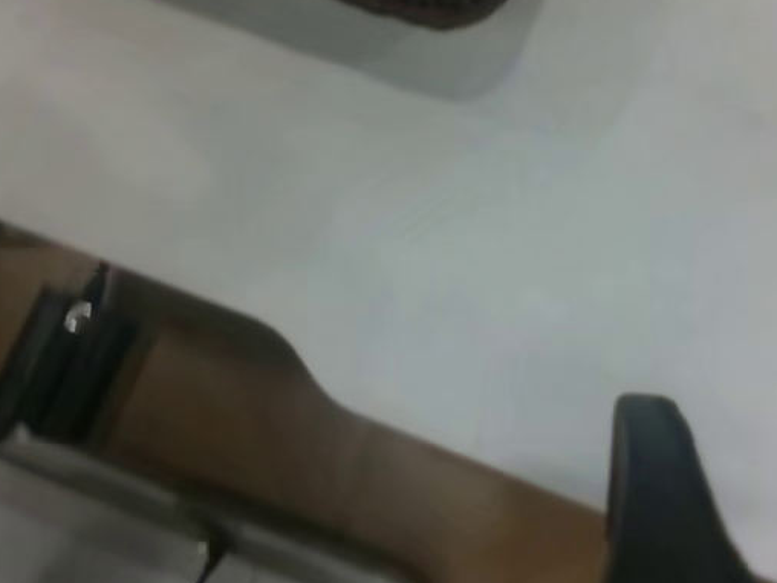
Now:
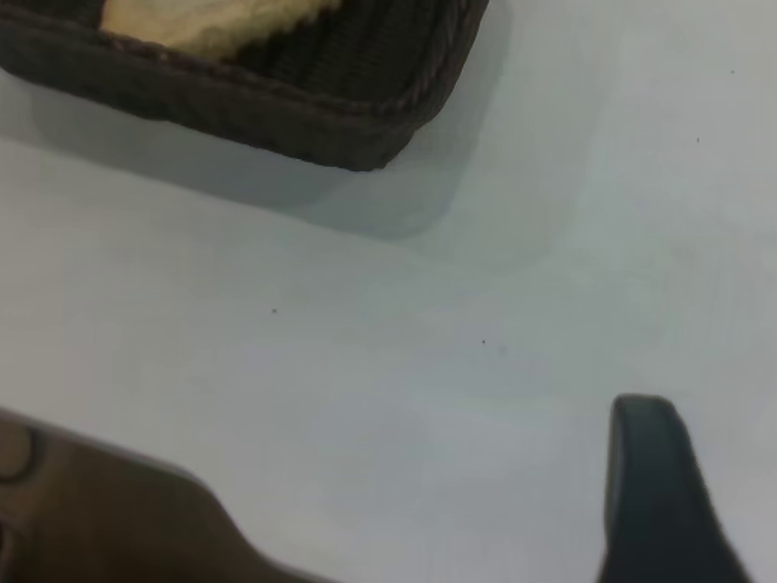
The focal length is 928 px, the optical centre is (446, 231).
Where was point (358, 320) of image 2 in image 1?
[424, 186]
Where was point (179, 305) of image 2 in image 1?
[254, 164]
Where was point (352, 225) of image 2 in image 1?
[420, 83]
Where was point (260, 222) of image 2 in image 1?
[329, 78]
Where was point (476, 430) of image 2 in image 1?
[533, 300]
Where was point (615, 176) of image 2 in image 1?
[697, 32]
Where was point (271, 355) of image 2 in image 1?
[342, 218]
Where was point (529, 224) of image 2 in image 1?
[601, 86]
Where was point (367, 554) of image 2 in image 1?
[430, 408]
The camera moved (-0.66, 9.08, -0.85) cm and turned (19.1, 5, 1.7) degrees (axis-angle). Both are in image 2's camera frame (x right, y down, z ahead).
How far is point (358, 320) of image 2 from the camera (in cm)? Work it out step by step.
Same point in image 1: (424, 186)
Lens distortion: small
Without the rotation = (424, 186) rotated by (-19.1, -5, -1.7) degrees = (343, 506)
Shift in y = 506 - 320 = 186 px
Pixels from centre = 506 - 231 = 275 px
Depth = (focal length * move down - pixels from centre * move ahead) / shift = (928 * 9.08 - 275 * (-0.85)) / 186 = (8426.24 - (-233.75)) / 186 = 8659.99 / 186 = 46.6 cm
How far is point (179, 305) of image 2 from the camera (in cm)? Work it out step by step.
Same point in image 1: (254, 164)
Lens distortion: small
Without the rotation = (254, 164) rotated by (-19.1, -5, -1.7) degrees = (162, 489)
Shift in y = 489 - 305 = 184 px
Pixels from centre = 489 - 231 = 258 px
Depth = (focal length * move down - pixels from centre * move ahead) / shift = (928 * 9.08 - 258 * (-0.85)) / 184 = (8426.24 - (-219.3)) / 184 = 8645.54 / 184 = 47.0 cm
